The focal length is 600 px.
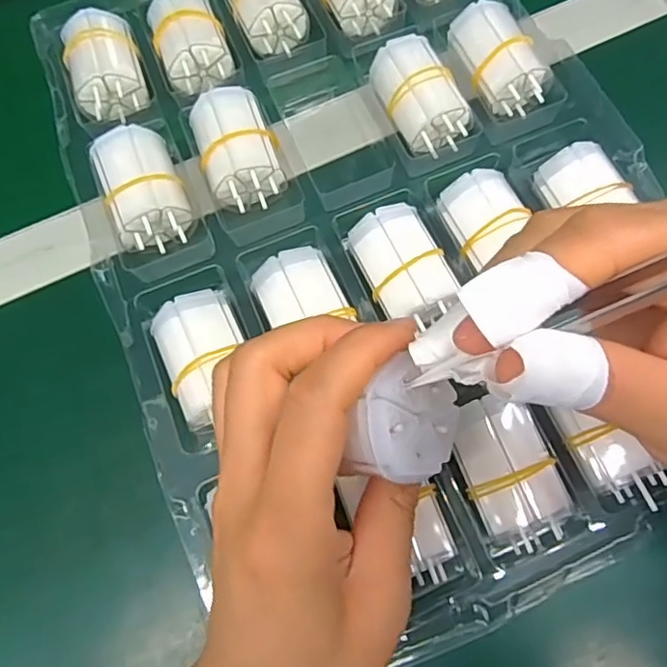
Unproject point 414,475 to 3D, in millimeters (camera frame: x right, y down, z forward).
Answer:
(24, 42, 180)

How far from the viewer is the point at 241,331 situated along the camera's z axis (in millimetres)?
290

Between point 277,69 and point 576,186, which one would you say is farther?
point 277,69

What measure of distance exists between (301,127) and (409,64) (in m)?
0.08

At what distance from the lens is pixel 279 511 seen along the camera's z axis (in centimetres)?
16.4

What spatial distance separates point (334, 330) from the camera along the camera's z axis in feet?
0.65

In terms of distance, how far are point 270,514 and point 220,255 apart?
19.2 cm

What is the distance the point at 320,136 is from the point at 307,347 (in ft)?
0.67

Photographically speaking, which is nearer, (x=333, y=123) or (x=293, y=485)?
(x=293, y=485)

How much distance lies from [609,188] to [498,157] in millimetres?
59

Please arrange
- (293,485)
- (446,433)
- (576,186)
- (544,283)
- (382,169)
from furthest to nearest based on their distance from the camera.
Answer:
(382,169) → (576,186) → (446,433) → (293,485) → (544,283)

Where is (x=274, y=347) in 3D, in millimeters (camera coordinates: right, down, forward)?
(-18, 4, 189)

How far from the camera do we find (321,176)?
340mm

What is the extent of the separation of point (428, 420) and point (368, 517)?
39 millimetres

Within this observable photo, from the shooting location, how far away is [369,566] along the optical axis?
0.19 metres

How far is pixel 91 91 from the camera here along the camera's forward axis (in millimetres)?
340

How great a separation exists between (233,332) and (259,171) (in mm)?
86

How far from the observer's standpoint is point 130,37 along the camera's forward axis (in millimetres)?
362

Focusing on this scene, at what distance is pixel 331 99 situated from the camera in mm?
362

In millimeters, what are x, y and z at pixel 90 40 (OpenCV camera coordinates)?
(-140, -170, 344)

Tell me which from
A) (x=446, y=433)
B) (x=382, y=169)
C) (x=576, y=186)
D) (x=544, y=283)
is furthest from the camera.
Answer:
(x=382, y=169)

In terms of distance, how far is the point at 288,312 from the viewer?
0.28 m

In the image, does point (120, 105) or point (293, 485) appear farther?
point (120, 105)
